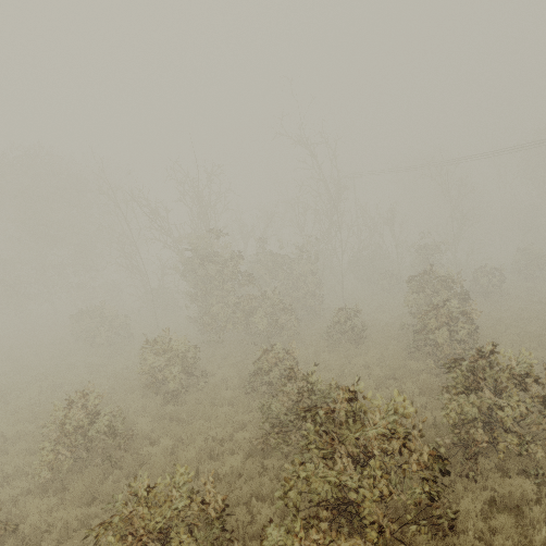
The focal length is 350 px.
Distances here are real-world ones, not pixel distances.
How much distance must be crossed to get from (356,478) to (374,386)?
7.29 meters

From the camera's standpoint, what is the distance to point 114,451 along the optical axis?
9874 millimetres

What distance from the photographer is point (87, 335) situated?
22096mm

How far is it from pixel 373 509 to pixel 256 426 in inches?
234

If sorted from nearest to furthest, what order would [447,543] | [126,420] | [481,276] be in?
[447,543] → [126,420] → [481,276]

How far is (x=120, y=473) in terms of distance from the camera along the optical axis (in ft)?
30.1

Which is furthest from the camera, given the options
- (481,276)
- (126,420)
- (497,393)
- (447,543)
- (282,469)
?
(481,276)

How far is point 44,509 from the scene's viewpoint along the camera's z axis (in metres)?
7.83

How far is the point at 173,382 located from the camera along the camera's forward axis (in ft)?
42.0

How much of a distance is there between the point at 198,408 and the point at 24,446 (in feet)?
16.4

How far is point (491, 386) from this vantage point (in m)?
7.58

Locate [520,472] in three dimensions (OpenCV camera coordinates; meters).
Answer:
(5.74, 4.64, 7.45)

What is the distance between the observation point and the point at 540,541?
564cm

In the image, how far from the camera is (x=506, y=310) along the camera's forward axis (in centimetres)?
2035

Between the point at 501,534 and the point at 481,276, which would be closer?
the point at 501,534

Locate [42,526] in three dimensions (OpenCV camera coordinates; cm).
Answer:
(-477, 534, 752)

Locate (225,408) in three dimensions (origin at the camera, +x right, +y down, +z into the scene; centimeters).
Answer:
(-151, 452, 1152)

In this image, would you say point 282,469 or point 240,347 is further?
point 240,347

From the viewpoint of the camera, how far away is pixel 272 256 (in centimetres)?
2235

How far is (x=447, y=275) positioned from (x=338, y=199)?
11778 millimetres

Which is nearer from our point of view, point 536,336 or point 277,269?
point 536,336

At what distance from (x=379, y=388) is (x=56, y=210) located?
29.4 meters

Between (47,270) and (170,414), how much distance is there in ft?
79.3
